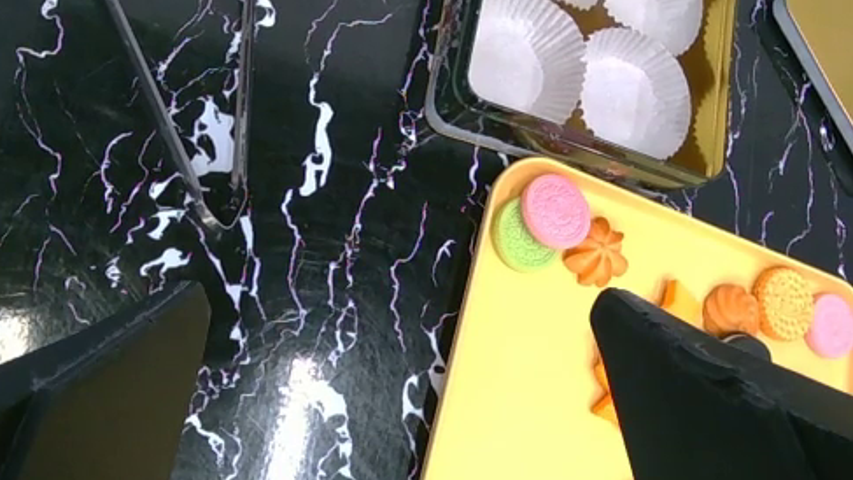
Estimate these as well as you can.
Prompt: Suppose the gripper grabbed at its current spot and missed the cookies; from the camera's view, was the miss to the left or right of the cookies?
Response: left

Prompt: Sideways bump of the cookies with the gripper: trailing edge is right or left, camera view?
Response: left

